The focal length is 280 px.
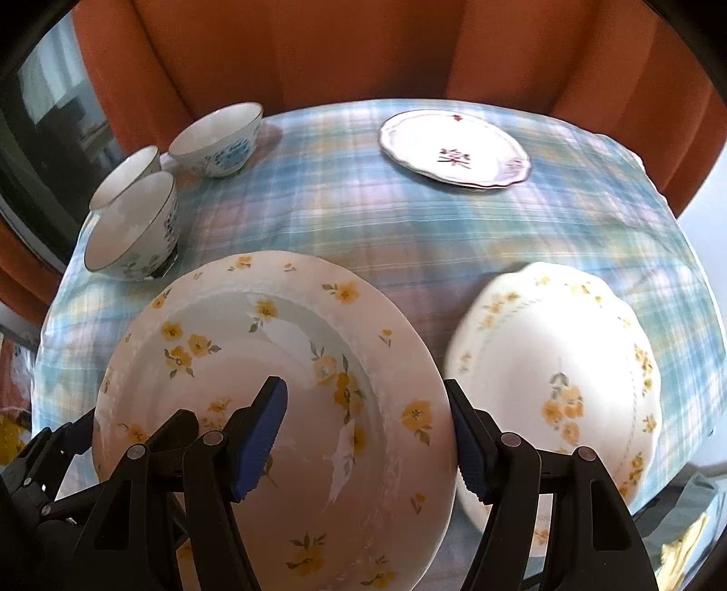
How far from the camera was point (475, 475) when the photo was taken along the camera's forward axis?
0.068 metres

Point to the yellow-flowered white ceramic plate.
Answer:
(291, 409)

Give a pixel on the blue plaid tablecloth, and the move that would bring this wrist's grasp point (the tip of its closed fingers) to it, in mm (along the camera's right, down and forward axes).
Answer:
(409, 218), offset (43, -123, 117)

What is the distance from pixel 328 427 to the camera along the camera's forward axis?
11.5cm

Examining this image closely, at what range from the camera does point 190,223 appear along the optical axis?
26.3 cm

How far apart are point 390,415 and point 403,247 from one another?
169mm

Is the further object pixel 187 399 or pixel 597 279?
pixel 597 279

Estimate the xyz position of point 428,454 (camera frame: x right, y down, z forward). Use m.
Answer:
(0.022, 0.047, 0.083)

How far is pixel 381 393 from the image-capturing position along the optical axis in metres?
0.096

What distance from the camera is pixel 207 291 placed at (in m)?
0.134

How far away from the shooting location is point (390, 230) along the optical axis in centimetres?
24.1

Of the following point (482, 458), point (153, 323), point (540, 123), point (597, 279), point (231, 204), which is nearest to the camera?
point (482, 458)

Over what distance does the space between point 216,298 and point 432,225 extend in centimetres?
19.1

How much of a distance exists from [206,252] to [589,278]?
347 mm

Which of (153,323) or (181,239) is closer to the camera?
(153,323)

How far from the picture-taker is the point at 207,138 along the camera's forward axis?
279mm

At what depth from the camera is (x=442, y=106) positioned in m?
0.339

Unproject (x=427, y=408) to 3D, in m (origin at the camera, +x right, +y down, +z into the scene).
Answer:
(0.023, 0.033, 0.091)

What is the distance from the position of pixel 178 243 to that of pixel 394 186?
0.240 metres
